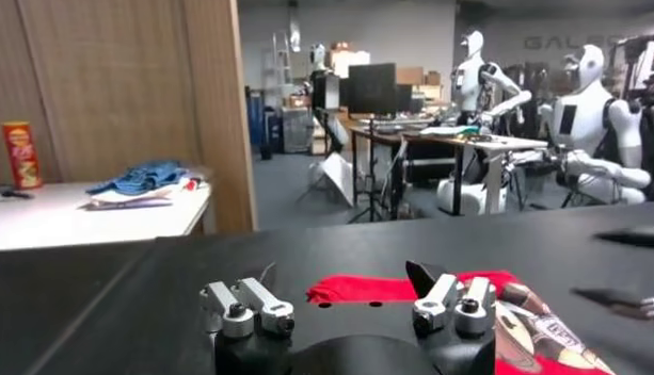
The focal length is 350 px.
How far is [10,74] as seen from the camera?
3.801 ft

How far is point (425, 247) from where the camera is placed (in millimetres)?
608

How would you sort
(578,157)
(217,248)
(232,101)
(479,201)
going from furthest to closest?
(479,201) > (578,157) > (232,101) > (217,248)

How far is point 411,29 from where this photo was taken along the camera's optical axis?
6.725 meters

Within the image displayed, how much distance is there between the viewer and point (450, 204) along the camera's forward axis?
3.131 m

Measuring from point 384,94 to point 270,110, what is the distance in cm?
535.9

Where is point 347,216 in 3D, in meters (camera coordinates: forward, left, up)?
(3.168, -0.183, -0.263)

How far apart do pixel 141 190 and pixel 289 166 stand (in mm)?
4455

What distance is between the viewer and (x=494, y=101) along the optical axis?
291.7cm

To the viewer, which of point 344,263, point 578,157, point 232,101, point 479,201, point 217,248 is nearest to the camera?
point 344,263

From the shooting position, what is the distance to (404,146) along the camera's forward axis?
2318mm

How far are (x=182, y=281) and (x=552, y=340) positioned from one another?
0.465 m

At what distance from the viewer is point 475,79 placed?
281.9 cm

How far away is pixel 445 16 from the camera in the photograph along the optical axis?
21.659 feet

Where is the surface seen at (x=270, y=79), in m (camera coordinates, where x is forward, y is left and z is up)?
(7.158, 1.156, 2.215)

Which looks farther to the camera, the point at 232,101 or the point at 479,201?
the point at 479,201

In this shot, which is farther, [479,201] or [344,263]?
[479,201]

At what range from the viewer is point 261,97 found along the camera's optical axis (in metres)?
7.252

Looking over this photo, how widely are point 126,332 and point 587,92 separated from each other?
89.63 inches

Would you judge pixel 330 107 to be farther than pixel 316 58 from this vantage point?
No

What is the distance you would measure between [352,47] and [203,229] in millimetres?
6397

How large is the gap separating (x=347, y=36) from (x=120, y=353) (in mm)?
7198

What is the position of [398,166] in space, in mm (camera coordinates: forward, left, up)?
(2344, -479, 140)
